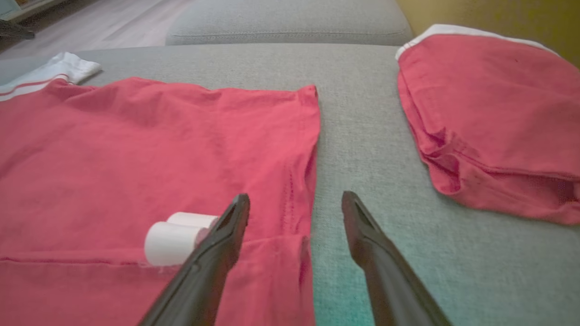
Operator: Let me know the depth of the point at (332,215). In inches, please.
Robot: 5.4 in.
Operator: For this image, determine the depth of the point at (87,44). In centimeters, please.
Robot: 145.3 cm.
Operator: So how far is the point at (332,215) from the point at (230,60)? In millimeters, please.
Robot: 231 mm.
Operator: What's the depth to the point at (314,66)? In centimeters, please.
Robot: 26.0 cm.
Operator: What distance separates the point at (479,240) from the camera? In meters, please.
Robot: 0.124 m.
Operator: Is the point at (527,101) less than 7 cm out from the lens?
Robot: No.
